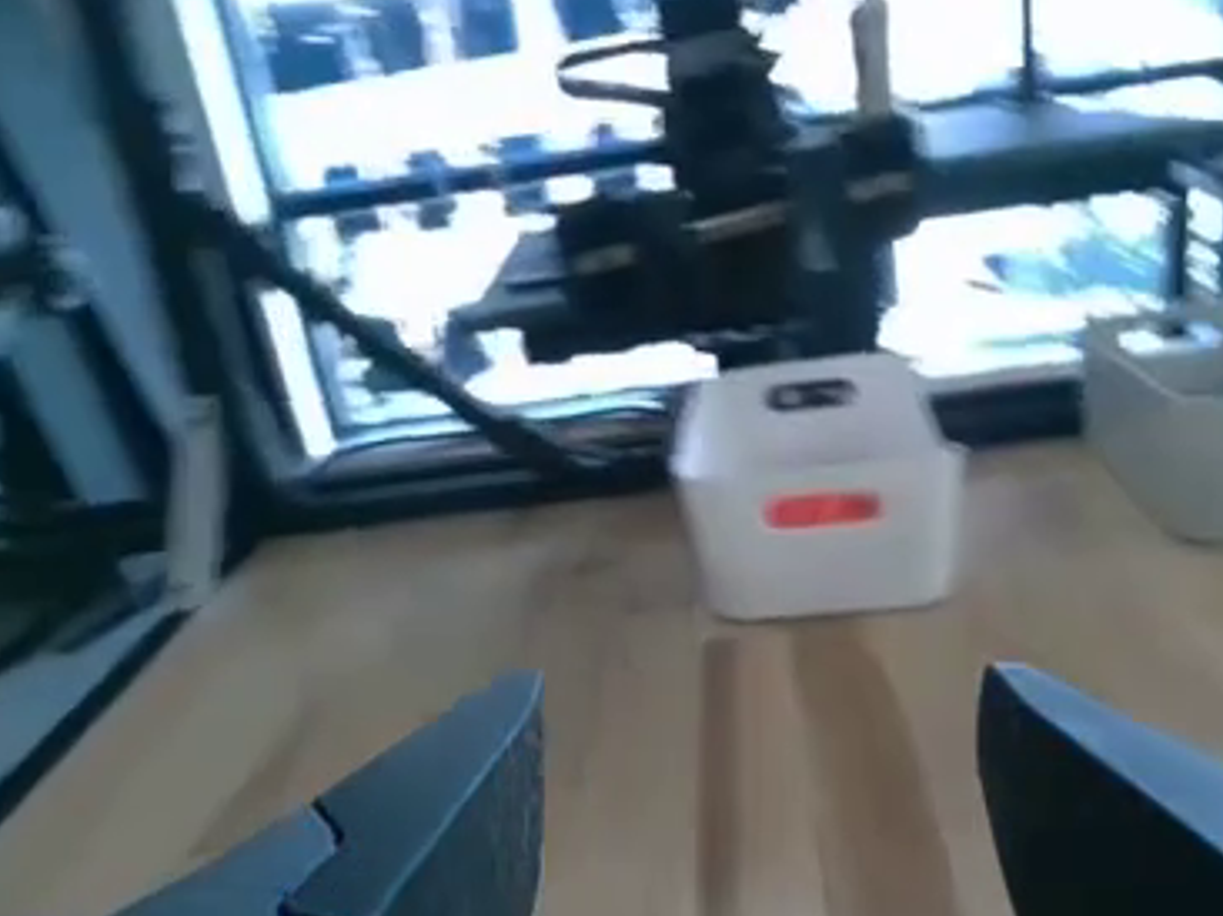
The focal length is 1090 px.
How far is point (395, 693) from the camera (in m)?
0.532
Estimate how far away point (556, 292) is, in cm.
54.7
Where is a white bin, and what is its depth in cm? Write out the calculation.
Location: (810, 523)
Endpoints: (681, 498), (961, 474)
Size in the image = √((961 − 681)² + (498 − 474)²) = 281 px
Actual size ≈ 13.3 cm
Distance from the camera = focal length × actual size / size in the image = 1090 × 13.3 / 281 = 51.6 cm
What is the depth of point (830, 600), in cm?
54.0
